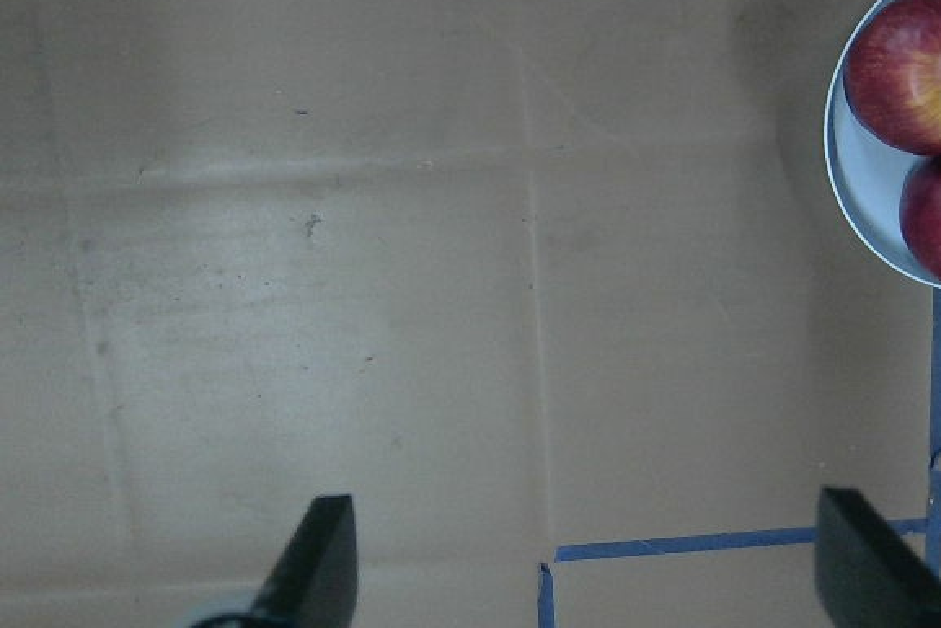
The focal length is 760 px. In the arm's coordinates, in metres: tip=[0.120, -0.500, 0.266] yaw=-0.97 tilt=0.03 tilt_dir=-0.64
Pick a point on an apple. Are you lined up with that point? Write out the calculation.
Apple: pixel (936, 69)
Going straight down, the gripper lands at: (536, 297)
Gap right in the picture ≈ 0.181 m
Gap up in the picture ≈ 0.114 m
Picture right, in the arm's axes = (cos(yaw), sin(yaw)) = (cos(-0.97), sin(-0.97)) = (0.565, -0.825)
Picture up, in the arm's axes = (-sin(yaw), cos(yaw)) = (0.825, 0.565)
Move = gap right × picture right + gap up × picture up = 0.181 × (0.565, -0.825) + 0.114 × (0.825, 0.565) = (0.196, -0.085) m
New position = tip + move = (0.120, -0.500) + (0.196, -0.085) = (0.316, -0.585) m
Distance to move = √(0.196² + (-0.085)²) = 0.214 m
Lined up (within 0.02 m)? 0.214 ≥ 0.02, so no
